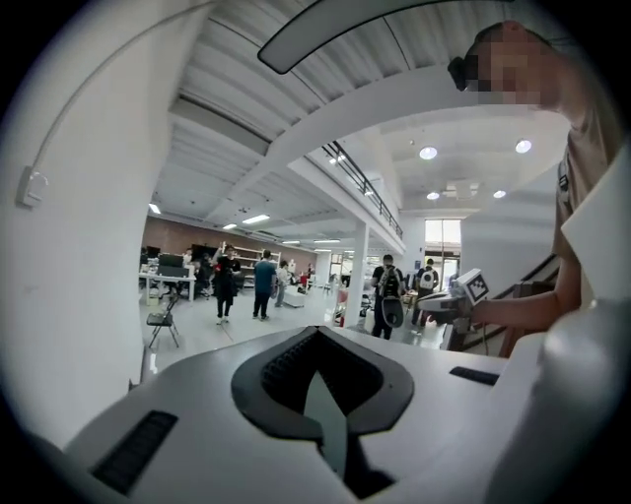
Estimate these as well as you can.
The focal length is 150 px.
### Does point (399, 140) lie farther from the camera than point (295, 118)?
Yes

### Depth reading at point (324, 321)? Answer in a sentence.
The depth is 3.91 meters.

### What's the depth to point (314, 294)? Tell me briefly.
Roughly 6.33 meters from the viewpoint.

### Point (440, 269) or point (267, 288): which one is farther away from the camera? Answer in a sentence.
Point (440, 269) is further.

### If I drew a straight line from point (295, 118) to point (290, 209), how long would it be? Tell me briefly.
Roughly 2.57 meters in a straight line.

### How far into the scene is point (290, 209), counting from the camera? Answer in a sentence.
It's about 3.67 meters away.

